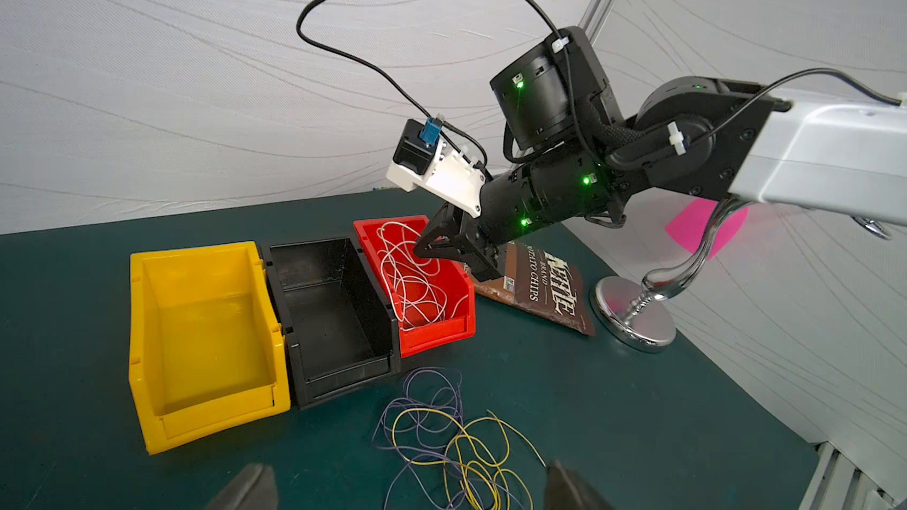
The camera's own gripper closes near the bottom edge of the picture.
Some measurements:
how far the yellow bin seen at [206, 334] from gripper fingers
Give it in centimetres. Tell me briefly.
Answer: 39 cm in a straight line.
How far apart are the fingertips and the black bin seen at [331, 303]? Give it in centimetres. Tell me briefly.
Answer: Around 41 cm to the black bin seen at [331, 303].
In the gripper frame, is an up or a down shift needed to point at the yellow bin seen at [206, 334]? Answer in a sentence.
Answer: For pointing at the yellow bin seen at [206, 334], the required vertical shift in the end effector's frame is down.
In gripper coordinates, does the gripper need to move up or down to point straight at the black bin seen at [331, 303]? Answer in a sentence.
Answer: In gripper coordinates, the vertical direction toward the black bin seen at [331, 303] is down.
